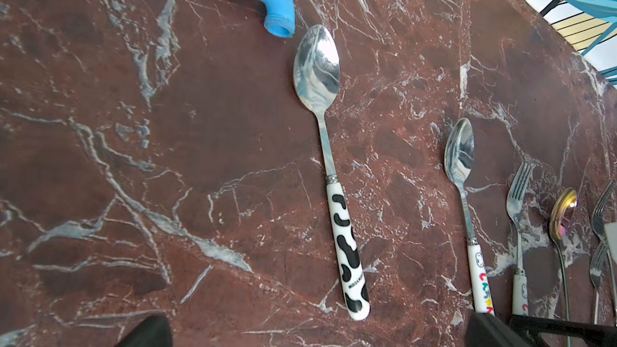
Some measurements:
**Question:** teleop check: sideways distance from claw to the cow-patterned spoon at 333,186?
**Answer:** 1.0 centimeters to the right

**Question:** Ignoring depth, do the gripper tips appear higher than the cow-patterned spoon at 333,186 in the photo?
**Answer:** no

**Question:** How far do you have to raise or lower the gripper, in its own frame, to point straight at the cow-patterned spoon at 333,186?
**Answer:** 2.7 centimeters down

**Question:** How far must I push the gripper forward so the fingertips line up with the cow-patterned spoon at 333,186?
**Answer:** 11.5 centimeters

